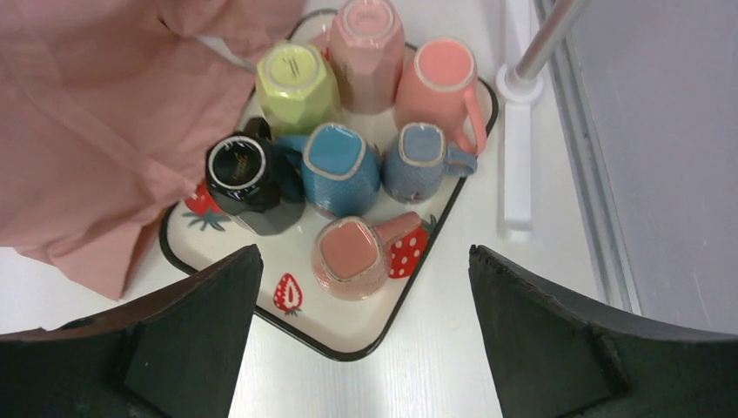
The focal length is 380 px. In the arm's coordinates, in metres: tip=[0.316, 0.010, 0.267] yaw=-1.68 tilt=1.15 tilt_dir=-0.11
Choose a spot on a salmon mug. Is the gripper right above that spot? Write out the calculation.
Salmon mug: at (439, 73)
Going straight down, the gripper lands at: (364, 282)
Offset right in the picture ≈ 0.069 m
Offset up in the picture ≈ 0.188 m
Picture right, in the arm's axes = (cos(yaw), sin(yaw)) = (cos(-1.68), sin(-1.68)) = (-0.109, -0.994)
Picture up, in the arm's axes = (-sin(yaw), cos(yaw)) = (0.994, -0.109)
Move = offset right × picture right + offset up × picture up = 0.069 × (-0.109, -0.994) + 0.188 × (0.994, -0.109) = (0.179, -0.089) m
New position = tip + move = (0.316, 0.010) + (0.179, -0.089) = (0.495, -0.079) m
Length of the move = √(0.179² + (-0.089)²) = 0.200 m
Lined up (within 0.02 m)? 0.200 ≥ 0.02, so no
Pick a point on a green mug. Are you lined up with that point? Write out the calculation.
Green mug: at (292, 78)
Going straight down, the gripper lands at: (364, 282)
Offset right in the picture ≈ -0.065 m
Offset up in the picture ≈ 0.176 m
Picture right, in the arm's axes = (cos(yaw), sin(yaw)) = (cos(-1.68), sin(-1.68)) = (-0.109, -0.994)
Picture up, in the arm's axes = (-sin(yaw), cos(yaw)) = (0.994, -0.109)
Move = offset right × picture right + offset up × picture up = -0.065 × (-0.109, -0.994) + 0.176 × (0.994, -0.109) = (0.182, 0.045) m
New position = tip + move = (0.316, 0.010) + (0.182, 0.045) = (0.498, 0.055) m
Length of the move = √(0.182² + 0.045²) = 0.187 m
Lined up (within 0.02 m)? 0.187 ≥ 0.02, so no
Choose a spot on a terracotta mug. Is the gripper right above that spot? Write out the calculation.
Terracotta mug: at (351, 256)
Going straight down, the gripper lands at: (364, 282)
Offset right in the picture ≈ -0.011 m
Offset up in the picture ≈ 0.020 m
Picture right, in the arm's axes = (cos(yaw), sin(yaw)) = (cos(-1.68), sin(-1.68)) = (-0.109, -0.994)
Picture up, in the arm's axes = (-sin(yaw), cos(yaw)) = (0.994, -0.109)
Move = offset right × picture right + offset up × picture up = -0.011 × (-0.109, -0.994) + 0.020 × (0.994, -0.109) = (0.021, 0.009) m
New position = tip + move = (0.316, 0.010) + (0.021, 0.009) = (0.337, 0.019) m
Length of the move = √(0.021² + 0.009²) = 0.023 m
Lined up (within 0.02 m)? 0.023 ≥ 0.02, so no
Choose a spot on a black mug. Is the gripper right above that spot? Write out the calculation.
Black mug: at (244, 174)
Going straight down, the gripper lands at: (364, 282)
Offset right in the picture ≈ -0.100 m
Offset up in the picture ≈ 0.086 m
Picture right, in the arm's axes = (cos(yaw), sin(yaw)) = (cos(-1.68), sin(-1.68)) = (-0.109, -0.994)
Picture up, in the arm's axes = (-sin(yaw), cos(yaw)) = (0.994, -0.109)
Move = offset right × picture right + offset up × picture up = -0.100 × (-0.109, -0.994) + 0.086 × (0.994, -0.109) = (0.096, 0.090) m
New position = tip + move = (0.316, 0.010) + (0.096, 0.090) = (0.412, 0.100) m
Length of the move = √(0.096² + 0.090²) = 0.132 m
Lined up (within 0.02 m)? 0.132 ≥ 0.02, so no
